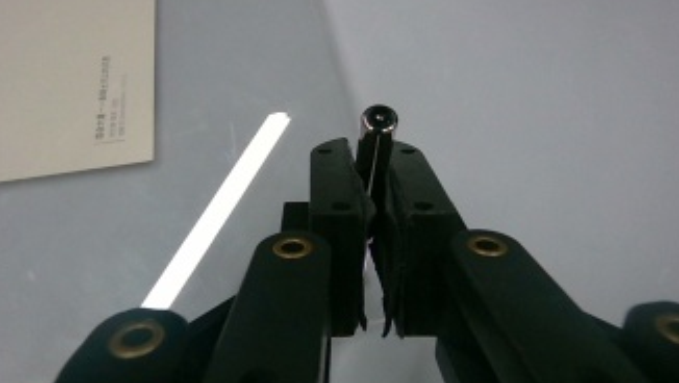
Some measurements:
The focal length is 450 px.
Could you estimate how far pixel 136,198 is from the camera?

140 millimetres

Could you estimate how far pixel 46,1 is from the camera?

188 millimetres

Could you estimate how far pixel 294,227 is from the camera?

90 millimetres

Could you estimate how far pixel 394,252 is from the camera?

88 millimetres

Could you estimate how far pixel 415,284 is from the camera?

84 millimetres

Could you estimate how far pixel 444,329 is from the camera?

83 millimetres

